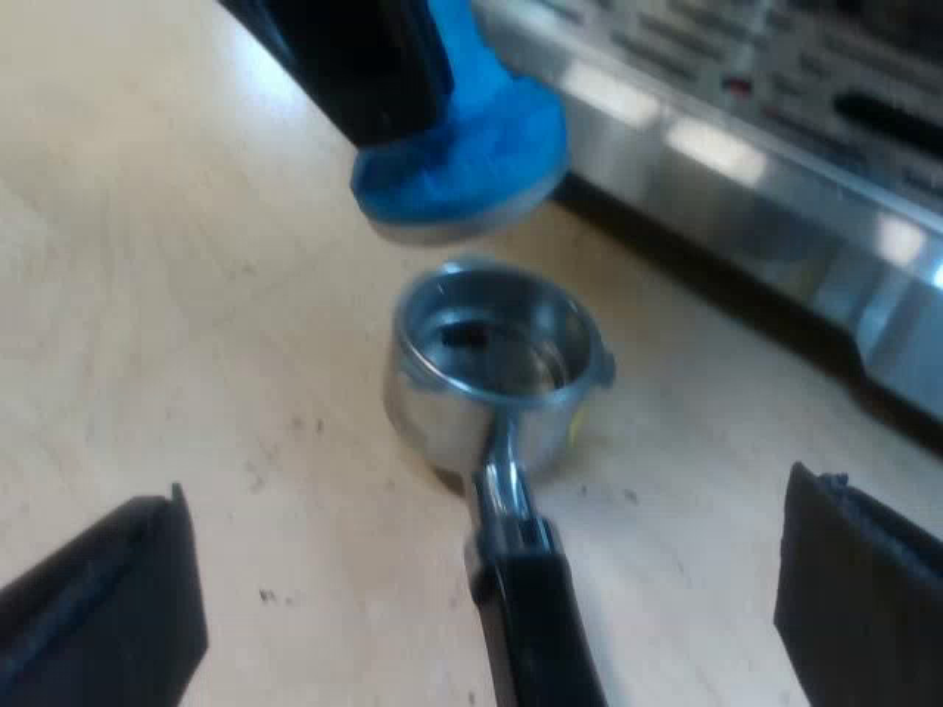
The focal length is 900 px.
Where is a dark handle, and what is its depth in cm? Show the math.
Position in the image: (538, 651)
Edge pixels: (487, 646), (581, 626)
Apparent span = √((581 - 487)² + (646 - 626)²) = 96 px
True span ≈ 2.3 cm
Distance from the camera = focal length · true span / apparent span = 900 · 2.3 / 96 = 21.6 cm
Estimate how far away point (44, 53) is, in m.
0.427
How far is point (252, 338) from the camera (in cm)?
30.6
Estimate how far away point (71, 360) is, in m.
0.302
